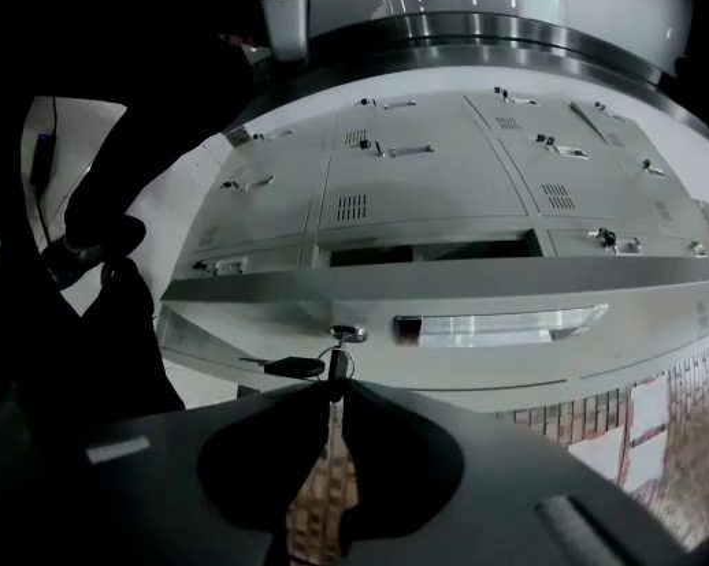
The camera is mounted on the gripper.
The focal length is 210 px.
**Question:** Estimate how far from the lens point (233, 241) is.
**Answer:** 477 mm

**Question:** I want to know how far point (230, 371) is from the camera.
**Answer:** 342 mm

**Question:** Which is nearer in depth, point (221, 208) or point (277, 123)?
**Answer:** point (221, 208)

**Question:** What's the 3D distance point (381, 133) to point (277, 123)?
**Answer:** 464 mm

**Question:** Checking: how far is point (381, 133) from my camera right now?
**Answer:** 505 mm

**Question:** Estimate, in the real 3D scene, the distance from point (223, 183) to point (185, 187).
**Answer:** 159 mm

